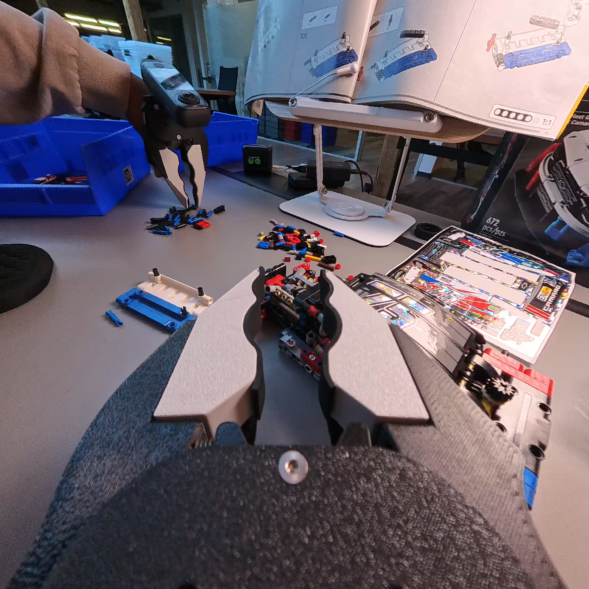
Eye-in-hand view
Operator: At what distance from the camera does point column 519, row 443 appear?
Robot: approximately 12.9 cm
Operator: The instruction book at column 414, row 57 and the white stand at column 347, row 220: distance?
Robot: approximately 21.6 cm
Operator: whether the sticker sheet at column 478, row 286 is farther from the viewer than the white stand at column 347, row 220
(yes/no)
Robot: no
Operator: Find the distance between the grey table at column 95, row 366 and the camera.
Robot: approximately 20.2 cm
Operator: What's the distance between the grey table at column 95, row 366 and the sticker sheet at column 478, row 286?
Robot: approximately 39.5 cm
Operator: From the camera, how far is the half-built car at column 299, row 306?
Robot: approximately 20.3 cm
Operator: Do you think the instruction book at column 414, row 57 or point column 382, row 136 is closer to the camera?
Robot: the instruction book at column 414, row 57
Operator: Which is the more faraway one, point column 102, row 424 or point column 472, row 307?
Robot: point column 472, row 307
